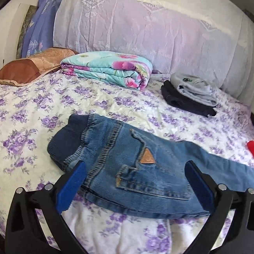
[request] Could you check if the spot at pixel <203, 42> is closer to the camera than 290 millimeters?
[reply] no
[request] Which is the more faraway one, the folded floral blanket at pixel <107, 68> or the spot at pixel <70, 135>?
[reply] the folded floral blanket at pixel <107, 68>
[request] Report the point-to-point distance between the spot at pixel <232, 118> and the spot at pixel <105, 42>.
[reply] 1129 millimeters
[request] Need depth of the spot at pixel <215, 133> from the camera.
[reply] 392 millimeters
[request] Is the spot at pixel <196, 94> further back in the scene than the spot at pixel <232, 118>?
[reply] no
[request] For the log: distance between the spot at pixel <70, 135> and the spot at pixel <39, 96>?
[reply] 249 millimeters
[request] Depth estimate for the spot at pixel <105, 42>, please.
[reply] 743 millimeters
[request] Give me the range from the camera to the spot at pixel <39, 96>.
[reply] 285 millimeters
